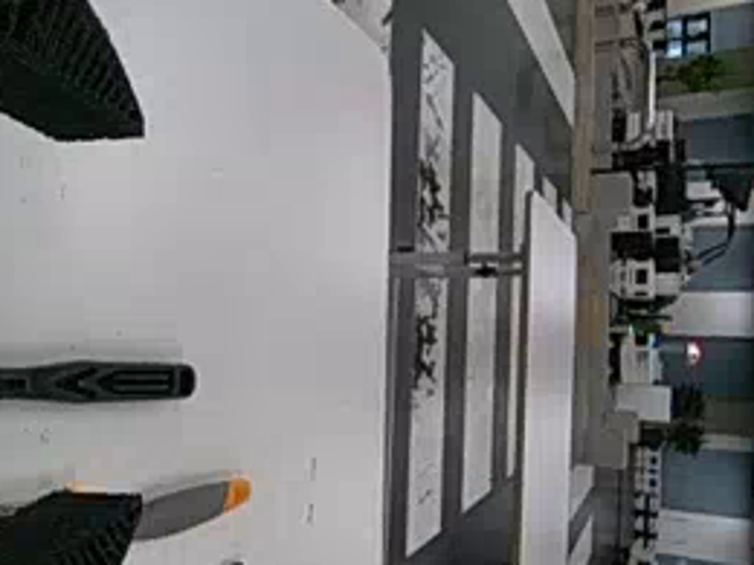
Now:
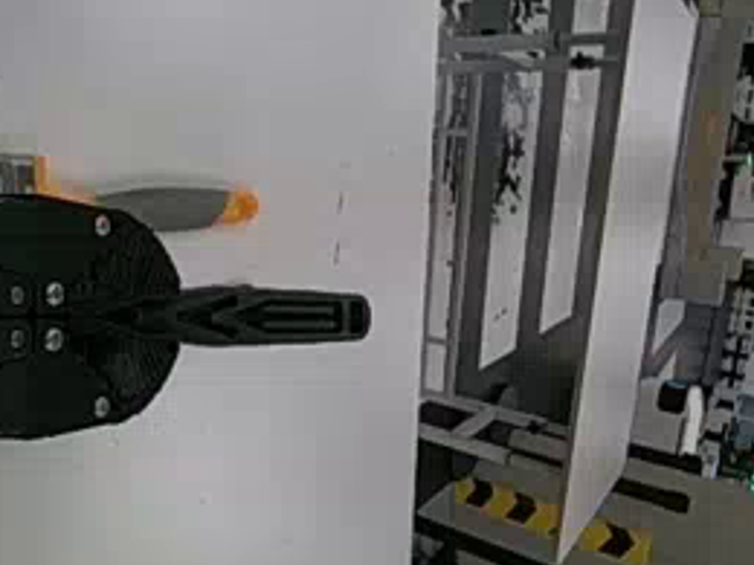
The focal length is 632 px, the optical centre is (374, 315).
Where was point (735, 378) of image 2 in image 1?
[648, 537]
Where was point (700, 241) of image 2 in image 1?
[599, 407]
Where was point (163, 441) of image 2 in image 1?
out of view
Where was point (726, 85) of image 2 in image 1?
[602, 267]
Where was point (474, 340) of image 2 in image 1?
[400, 525]
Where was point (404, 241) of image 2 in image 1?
[365, 487]
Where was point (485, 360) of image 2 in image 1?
[413, 545]
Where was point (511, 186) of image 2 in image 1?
[427, 372]
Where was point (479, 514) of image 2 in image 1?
out of view
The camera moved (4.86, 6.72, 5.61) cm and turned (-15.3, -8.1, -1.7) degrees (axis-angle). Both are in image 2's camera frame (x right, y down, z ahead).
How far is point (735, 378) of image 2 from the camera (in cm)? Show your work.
In image 1: (648, 537)
Lens distortion: small
Corrected for the turn = (648, 537) rotated by (15.3, 8.1, 1.7) degrees = (737, 378)
Parallax in x = 737 − 735 = 2 px, too small to triangulate
Estimated depth ≈ 1208.8 cm
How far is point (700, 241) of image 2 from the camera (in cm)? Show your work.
In image 1: (599, 407)
Lens distortion: small
Corrected for the turn = (599, 407) rotated by (15.3, 8.1, 1.7) degrees = (704, 246)
Parallax in y = 246 − 241 = 5 px, too small to triangulate
Estimated depth ≈ 638.7 cm
